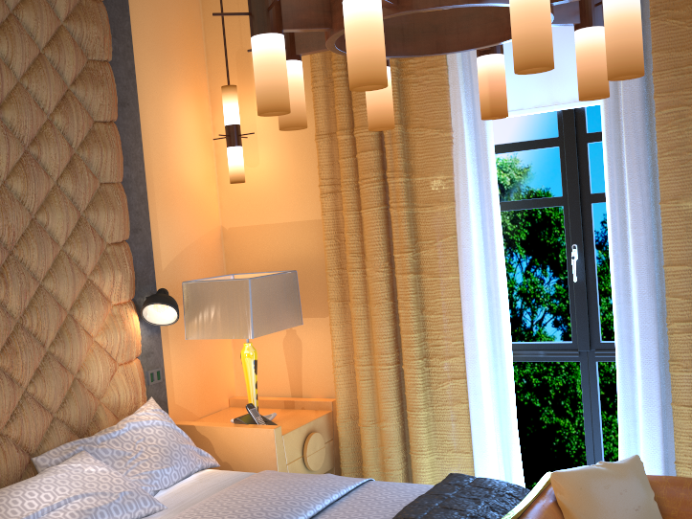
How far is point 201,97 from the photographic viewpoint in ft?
16.1

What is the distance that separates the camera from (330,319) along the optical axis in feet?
14.7

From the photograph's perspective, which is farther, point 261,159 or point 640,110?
point 261,159

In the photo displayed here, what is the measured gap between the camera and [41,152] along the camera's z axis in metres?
3.68

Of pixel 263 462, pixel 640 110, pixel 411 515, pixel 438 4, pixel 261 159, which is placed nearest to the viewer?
pixel 438 4

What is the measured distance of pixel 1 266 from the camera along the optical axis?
348 cm

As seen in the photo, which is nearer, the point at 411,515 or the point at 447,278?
the point at 411,515

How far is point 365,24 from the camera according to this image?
188cm

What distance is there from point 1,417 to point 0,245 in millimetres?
702

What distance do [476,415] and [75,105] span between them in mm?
2418

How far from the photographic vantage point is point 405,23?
8.60 feet

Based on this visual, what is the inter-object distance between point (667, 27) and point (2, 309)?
9.99 feet

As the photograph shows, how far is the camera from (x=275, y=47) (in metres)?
2.16

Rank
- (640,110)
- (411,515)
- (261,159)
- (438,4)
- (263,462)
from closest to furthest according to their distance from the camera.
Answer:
(438,4) < (411,515) < (640,110) < (263,462) < (261,159)

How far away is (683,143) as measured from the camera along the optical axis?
146 inches

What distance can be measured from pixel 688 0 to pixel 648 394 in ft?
5.60

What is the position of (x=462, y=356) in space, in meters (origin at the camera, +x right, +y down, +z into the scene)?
(0.58, 0.48, 4.24)

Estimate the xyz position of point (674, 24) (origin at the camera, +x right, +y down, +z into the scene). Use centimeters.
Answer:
(139, -100, 369)

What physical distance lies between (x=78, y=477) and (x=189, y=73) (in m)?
2.42

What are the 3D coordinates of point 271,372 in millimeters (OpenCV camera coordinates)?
(-436, 662, 4925)

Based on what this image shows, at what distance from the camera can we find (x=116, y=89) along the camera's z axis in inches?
165

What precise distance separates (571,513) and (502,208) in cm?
187

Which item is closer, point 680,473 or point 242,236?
point 680,473
